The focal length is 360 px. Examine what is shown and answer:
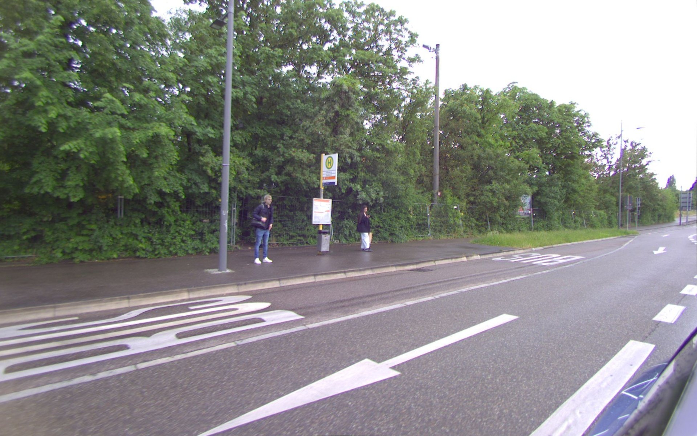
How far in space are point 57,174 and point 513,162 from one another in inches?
1020

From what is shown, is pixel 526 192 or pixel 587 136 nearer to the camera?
pixel 526 192

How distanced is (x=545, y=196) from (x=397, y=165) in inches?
756

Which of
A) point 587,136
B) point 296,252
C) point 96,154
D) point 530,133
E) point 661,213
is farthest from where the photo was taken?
point 661,213

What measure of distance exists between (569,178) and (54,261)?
38281mm

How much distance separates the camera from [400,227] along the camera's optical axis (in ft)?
60.7

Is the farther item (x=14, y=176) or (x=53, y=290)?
(x=14, y=176)

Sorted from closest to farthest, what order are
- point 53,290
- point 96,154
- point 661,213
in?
point 53,290
point 96,154
point 661,213

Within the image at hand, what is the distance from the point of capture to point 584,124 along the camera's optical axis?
34.6 m

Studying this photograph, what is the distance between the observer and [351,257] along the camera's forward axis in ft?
37.7

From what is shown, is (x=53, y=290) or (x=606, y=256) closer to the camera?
(x=53, y=290)

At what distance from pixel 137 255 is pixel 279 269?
4.71m

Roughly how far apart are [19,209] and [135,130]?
5.81m

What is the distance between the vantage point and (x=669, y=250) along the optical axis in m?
16.5

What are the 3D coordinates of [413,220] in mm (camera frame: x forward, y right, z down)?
(19611, 3770, 355)

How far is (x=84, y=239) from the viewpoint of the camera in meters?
9.81

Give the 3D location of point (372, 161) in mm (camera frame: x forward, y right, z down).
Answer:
(16824, 1328, -2368)

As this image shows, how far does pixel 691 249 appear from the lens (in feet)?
56.0

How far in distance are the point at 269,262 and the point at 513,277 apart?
658cm

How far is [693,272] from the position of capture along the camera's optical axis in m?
9.88

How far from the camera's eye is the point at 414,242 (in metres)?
17.5

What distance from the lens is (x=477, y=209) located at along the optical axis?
80.5 ft

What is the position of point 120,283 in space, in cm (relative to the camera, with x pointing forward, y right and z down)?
(704, -436, 132)
